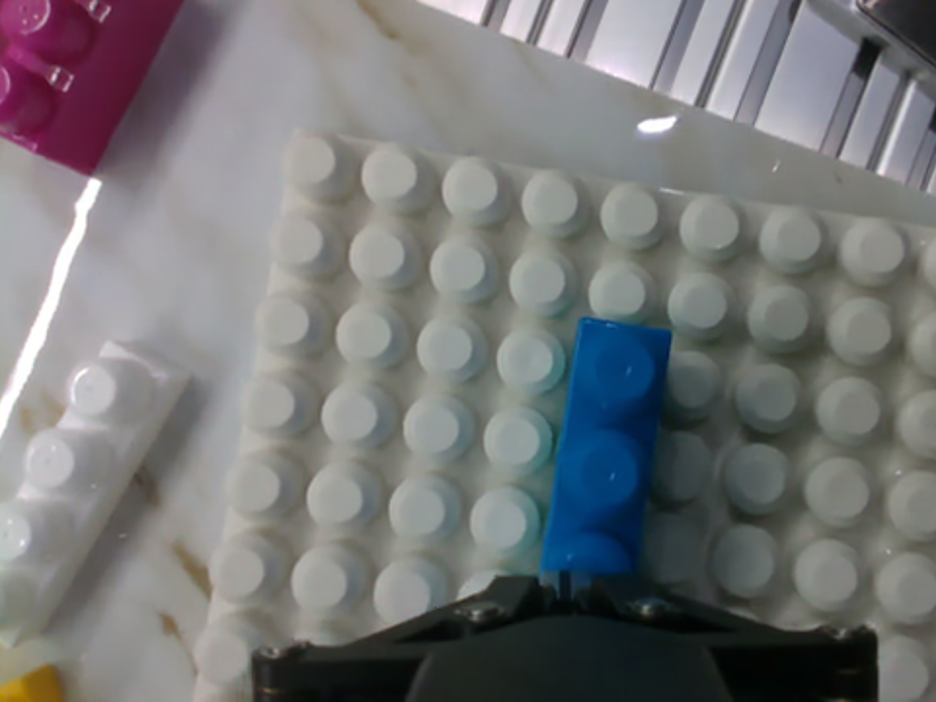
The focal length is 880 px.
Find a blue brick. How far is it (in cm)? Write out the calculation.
Position in the image: (605, 455)
Opposite edges: (560, 443), (652, 457)
Size in the image = √((652 - 560)² + (457 - 443)²) = 93 px
True size ≈ 3.0 cm
Depth = focal length × true size / size in the image = 880 × 3.0 / 93 = 28.4 cm
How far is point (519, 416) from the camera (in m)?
0.34
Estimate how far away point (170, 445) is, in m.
0.38
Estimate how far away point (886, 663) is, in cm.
33.6
